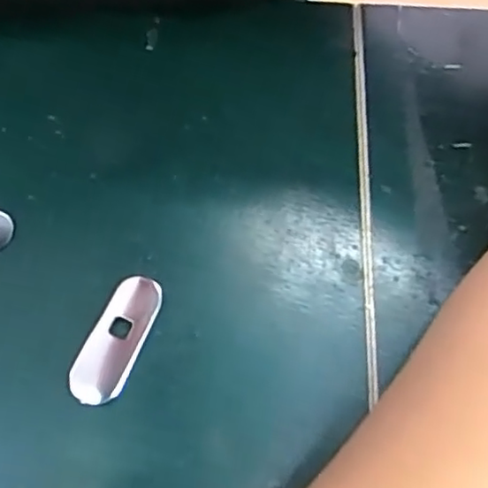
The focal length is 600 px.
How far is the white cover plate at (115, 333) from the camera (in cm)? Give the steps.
Edges: (147, 277), (83, 404)
Physical size ≈ 5.4 cm
Size in pixels = √((147 - 83)² + (404 - 277)²) = 142 px
Depth = focal length · physical size / size in pixels = 600 · 5.4 / 142 = 22.8 cm
